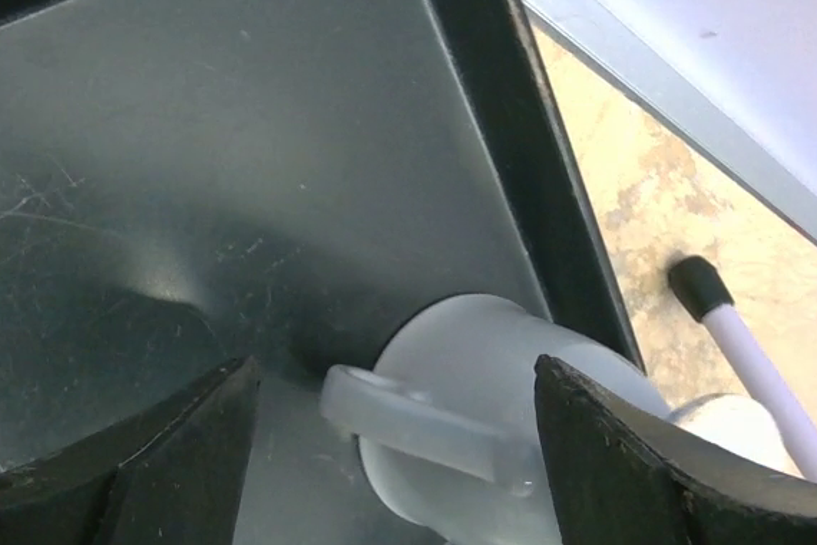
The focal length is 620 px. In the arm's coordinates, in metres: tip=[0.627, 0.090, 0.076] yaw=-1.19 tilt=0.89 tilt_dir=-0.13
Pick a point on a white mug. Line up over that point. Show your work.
White mug: at (436, 412)
Going straight down, the gripper lands at: (306, 368)
Error right in the picture ≈ 0.022 m
Error up in the picture ≈ -0.008 m
Picture right, in the arm's axes = (cos(yaw), sin(yaw)) = (cos(-1.19), sin(-1.19)) = (0.372, -0.928)
Picture up, in the arm's axes = (-sin(yaw), cos(yaw)) = (0.928, 0.372)
Move = error right × picture right + error up × picture up = 0.022 × (0.372, -0.928) + (-0.008) × (0.928, 0.372) = (0.001, -0.023) m
Goal = tip + move = (0.627, 0.090) + (0.001, -0.023) = (0.628, 0.067) m
Length of the move = √(0.001² + (-0.023)²) = 0.023 m
Lined up already (within 0.02 m)? 0.023 ≥ 0.02, so no
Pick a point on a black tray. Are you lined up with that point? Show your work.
Black tray: at (162, 155)
Going straight down, the gripper lands at: (306, 368)
Error right in the picture ≈ -0.041 m
Error up in the picture ≈ 0.062 m
Picture right, in the arm's axes = (cos(yaw), sin(yaw)) = (cos(-1.19), sin(-1.19)) = (0.372, -0.928)
Picture up, in the arm's axes = (-sin(yaw), cos(yaw)) = (0.928, 0.372)
Move = error right × picture right + error up × picture up = -0.041 × (0.372, -0.928) + 0.062 × (0.928, 0.372) = (0.042, 0.061) m
Goal = tip + move = (0.627, 0.090) + (0.042, 0.061) = (0.669, 0.151) m
Length of the move = √(0.042² + 0.061²) = 0.074 m
Lined up (within 0.02 m)? 0.074 ≥ 0.02, so no
